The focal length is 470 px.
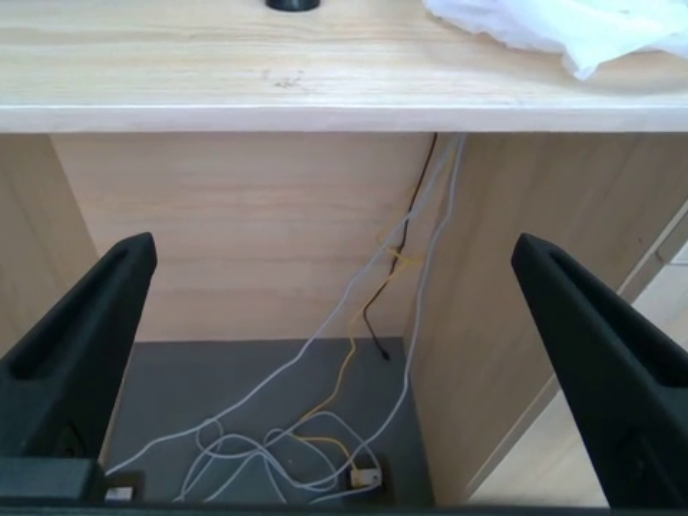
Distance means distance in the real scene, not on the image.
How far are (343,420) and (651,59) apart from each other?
0.974m

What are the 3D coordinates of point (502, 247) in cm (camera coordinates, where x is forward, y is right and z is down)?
(73.9, 23.7, -1.6)

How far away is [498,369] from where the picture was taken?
2.501 feet

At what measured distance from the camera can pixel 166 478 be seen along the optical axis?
3.373ft

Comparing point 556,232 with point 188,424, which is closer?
point 556,232

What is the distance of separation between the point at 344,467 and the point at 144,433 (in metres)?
0.482

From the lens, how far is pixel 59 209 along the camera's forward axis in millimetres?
843

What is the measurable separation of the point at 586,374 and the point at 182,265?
1.049 m

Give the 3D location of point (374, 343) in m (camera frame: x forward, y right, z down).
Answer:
(1.287, 0.080, 0.232)

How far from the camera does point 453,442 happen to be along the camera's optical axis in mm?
945

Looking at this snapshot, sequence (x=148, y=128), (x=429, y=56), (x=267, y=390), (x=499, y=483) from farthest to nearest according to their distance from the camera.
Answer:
(x=267, y=390) → (x=499, y=483) → (x=429, y=56) → (x=148, y=128)

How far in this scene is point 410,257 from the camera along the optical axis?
109.5cm

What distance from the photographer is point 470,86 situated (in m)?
0.343

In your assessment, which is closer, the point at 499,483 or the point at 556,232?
the point at 556,232

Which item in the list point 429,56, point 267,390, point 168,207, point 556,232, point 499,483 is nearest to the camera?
point 429,56

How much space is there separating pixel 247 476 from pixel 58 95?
966 millimetres

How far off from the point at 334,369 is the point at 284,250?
0.372 metres

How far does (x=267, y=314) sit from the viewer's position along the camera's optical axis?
1.211 m

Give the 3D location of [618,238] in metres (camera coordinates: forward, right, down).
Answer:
(0.504, 0.277, -0.019)

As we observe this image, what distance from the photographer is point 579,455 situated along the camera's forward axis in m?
0.754

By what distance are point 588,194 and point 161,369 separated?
104.4 cm

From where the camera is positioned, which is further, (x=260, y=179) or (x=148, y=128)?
(x=260, y=179)

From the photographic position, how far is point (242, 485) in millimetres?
1038
